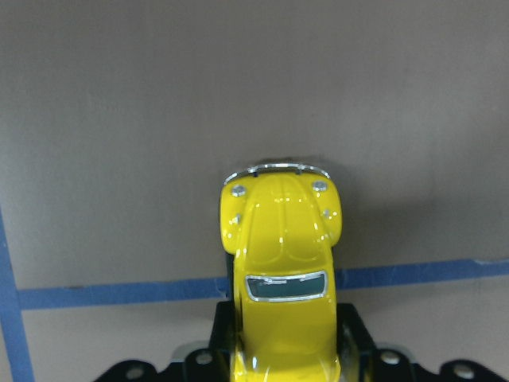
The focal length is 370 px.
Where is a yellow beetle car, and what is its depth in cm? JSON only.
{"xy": [280, 207], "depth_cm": 13.7}
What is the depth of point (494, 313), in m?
0.175
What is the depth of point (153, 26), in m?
0.142
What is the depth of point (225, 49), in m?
0.145
